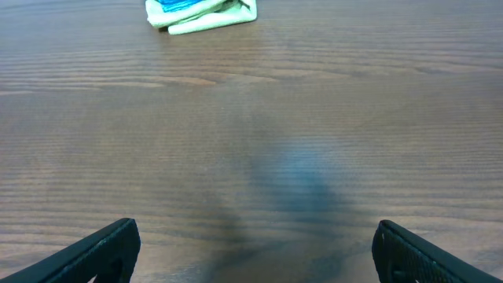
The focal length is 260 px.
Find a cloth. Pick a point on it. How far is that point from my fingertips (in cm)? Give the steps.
Where the fingertips would meet: at (250, 232), depth ≈ 9.5 cm
Cloth: at (189, 16), depth ≈ 34.9 cm
Forward = object depth - fingertip depth = 34.9 - 9.5 = 25.4 cm
Right of the fingertips ≈ -8.6 cm
Down from the fingertips ≈ -20.7 cm
Straight-line distance = sqrt(forward^2 + right^2 + down^2) = sqrt(25.4^2 + (-8.6)^2 + (-20.7)^2) = 33.9 cm
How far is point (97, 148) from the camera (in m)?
0.253
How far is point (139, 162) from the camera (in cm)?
24.2
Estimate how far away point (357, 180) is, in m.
0.225
